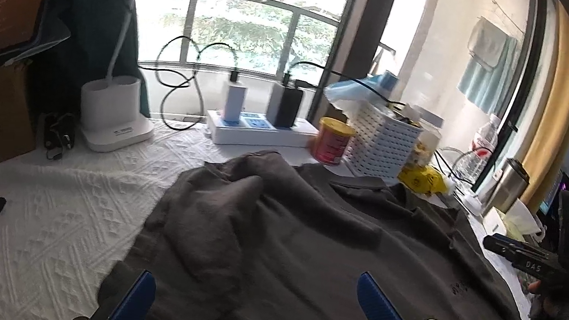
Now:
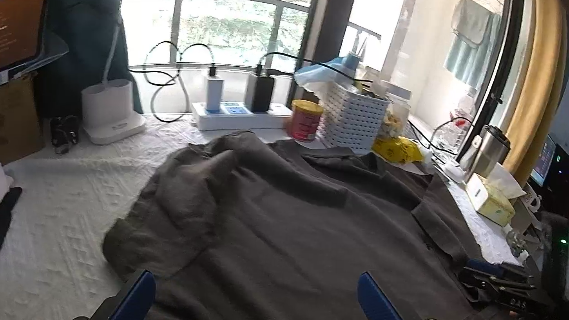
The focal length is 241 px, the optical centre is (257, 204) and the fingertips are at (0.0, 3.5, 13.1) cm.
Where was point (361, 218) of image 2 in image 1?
[395, 264]
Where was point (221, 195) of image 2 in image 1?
[244, 234]
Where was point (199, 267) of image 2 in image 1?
out of view
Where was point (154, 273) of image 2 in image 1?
out of view
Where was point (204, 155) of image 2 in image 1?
[223, 179]
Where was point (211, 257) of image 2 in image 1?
out of view
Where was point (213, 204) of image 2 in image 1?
[239, 250]
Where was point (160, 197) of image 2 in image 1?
[171, 234]
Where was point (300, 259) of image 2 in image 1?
[336, 316]
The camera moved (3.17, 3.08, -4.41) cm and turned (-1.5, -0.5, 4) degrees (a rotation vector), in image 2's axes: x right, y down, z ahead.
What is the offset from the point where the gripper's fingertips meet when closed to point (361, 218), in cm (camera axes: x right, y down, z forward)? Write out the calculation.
Same point in image 1: (395, 264)
Lens distortion: too large to triangulate
Depth by eye ≈ 27.5 cm
Right of the camera ≈ 12.7 cm
Down from the camera ≈ 1.8 cm
Offset = (right, down, depth) - fingertips = (12.7, 1.8, 27.5) - (0.0, 3.5, 13.1) = (12.7, -1.7, 14.4) cm
Between the fingers? no
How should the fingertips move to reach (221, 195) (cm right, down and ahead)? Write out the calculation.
Same point in image 1: (244, 234)
Lens distortion: small
With the camera's turn undone = (244, 234) rotated by (1.5, 0.5, -4) degrees = (248, 228)
Shift in y = 228 - 195 = 33 px
Pixels from centre = 228 - 204 = 24 px
Depth = (focal length · move down - pixels from centre · move ahead) / shift = (241 · 3.08 - 24 · (-4.41)) / 33 = (742.28 - (-105.84)) / 33 = 848.12 / 33 = 25.7 cm
Right of the camera = (x - centre x) · depth / focal length = (221 - 257) · 25.7 / 241 = -3.8 cm
Down from the camera = (y - centre y) · depth / focal length = (195 - 204) · 25.7 / 241 = -1.0 cm
Offset = (right, down, depth) - fingertips = (-3.8, -1.0, 25.7) - (0.0, 3.5, 13.1) = (-3.8, -4.5, 12.6) cm
Between the fingers? no
